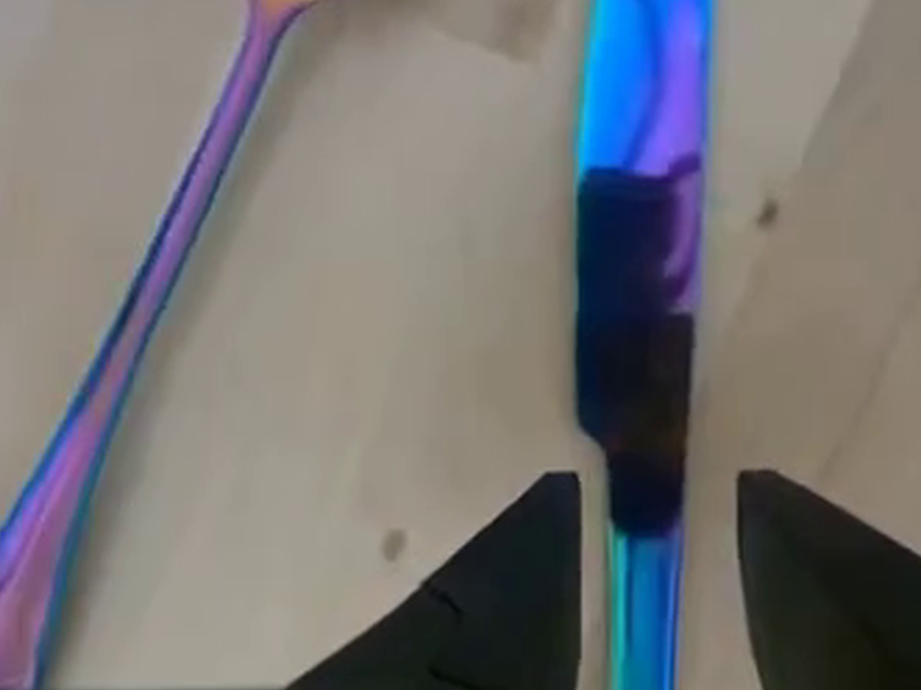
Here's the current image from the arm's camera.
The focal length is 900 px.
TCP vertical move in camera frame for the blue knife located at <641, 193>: Up.
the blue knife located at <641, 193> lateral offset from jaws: Left by 1 mm.
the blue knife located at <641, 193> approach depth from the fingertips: 58 mm.
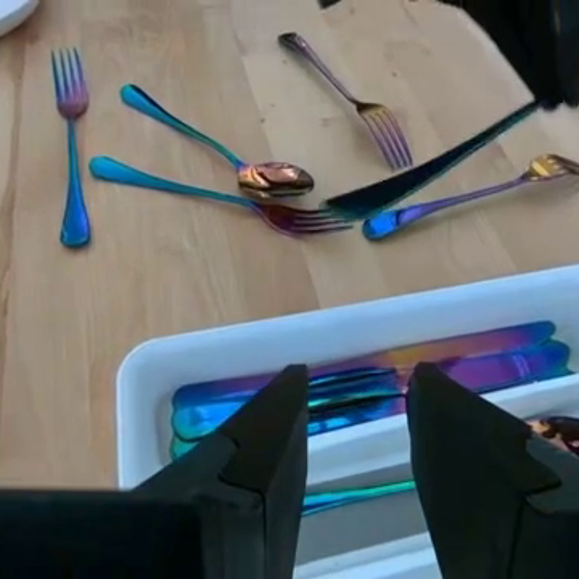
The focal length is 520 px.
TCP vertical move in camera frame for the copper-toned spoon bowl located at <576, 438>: Down.
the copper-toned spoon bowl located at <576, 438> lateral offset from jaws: Right by 124 mm.
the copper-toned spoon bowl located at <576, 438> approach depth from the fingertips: 125 mm.
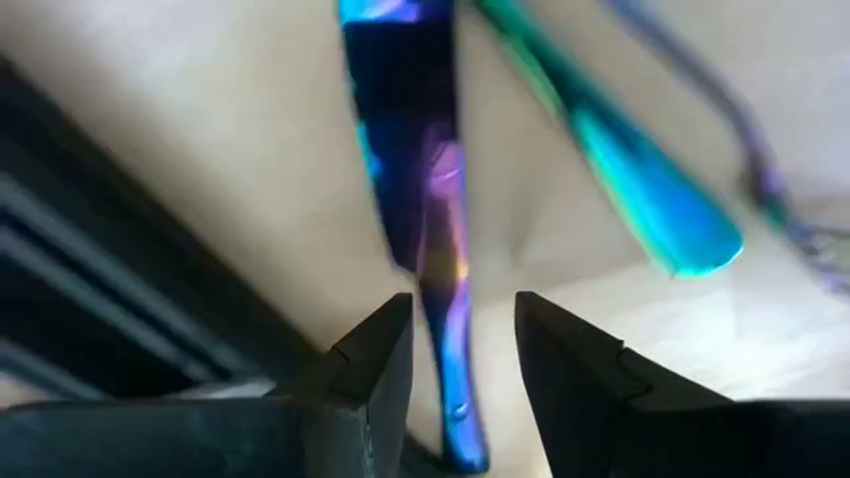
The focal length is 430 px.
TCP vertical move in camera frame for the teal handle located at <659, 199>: Up.
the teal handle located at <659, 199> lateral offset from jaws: Right by 42 mm.
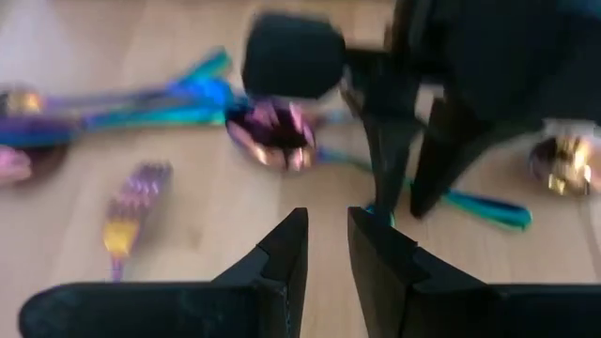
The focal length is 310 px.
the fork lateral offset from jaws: Left by 128 mm.
